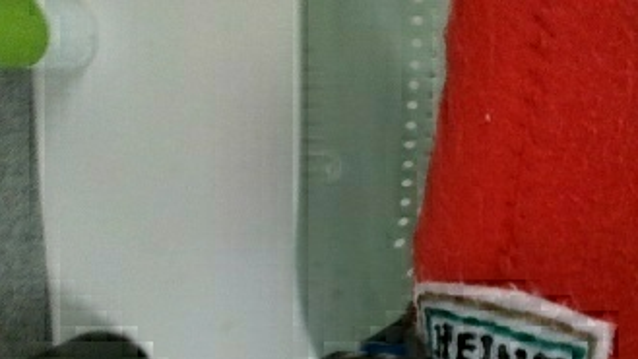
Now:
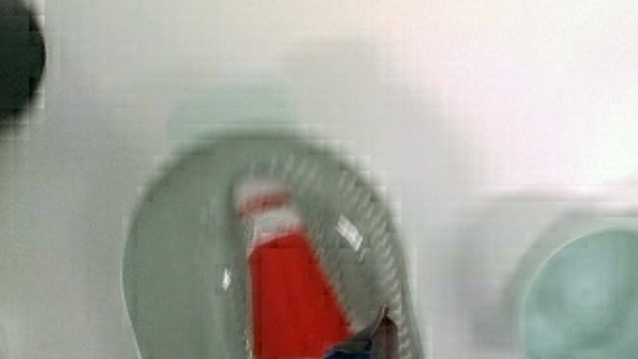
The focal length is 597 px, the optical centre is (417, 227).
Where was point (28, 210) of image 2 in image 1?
out of view
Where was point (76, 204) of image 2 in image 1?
out of view
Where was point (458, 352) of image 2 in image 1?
out of view
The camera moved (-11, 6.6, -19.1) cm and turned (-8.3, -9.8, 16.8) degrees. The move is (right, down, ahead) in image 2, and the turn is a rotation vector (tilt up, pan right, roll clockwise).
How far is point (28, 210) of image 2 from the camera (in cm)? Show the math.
Match in image 1: out of view, so can't triangulate
Depth ≈ 42.3 cm
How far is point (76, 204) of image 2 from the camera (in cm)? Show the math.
Match in image 1: out of view, so can't triangulate
Depth ≈ 42.3 cm
